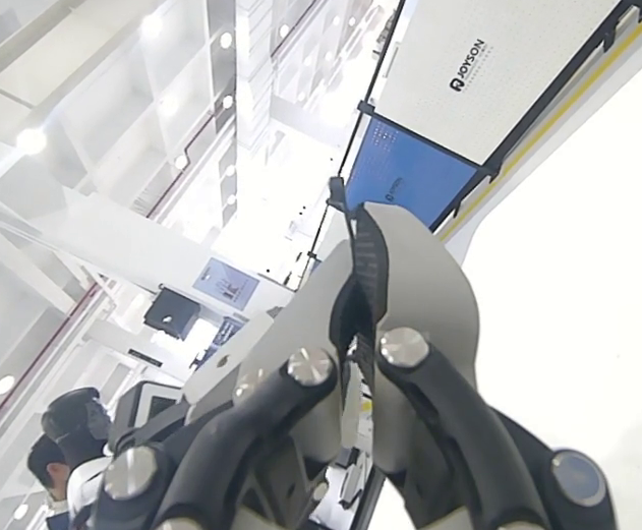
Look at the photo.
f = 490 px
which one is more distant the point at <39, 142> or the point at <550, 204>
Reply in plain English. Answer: Farther: the point at <39, 142>
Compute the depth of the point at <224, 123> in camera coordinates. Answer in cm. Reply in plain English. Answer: That's 845 centimetres.
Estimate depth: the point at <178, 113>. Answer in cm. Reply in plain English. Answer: The point at <178, 113> sits about 809 centimetres away.
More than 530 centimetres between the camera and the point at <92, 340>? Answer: Yes
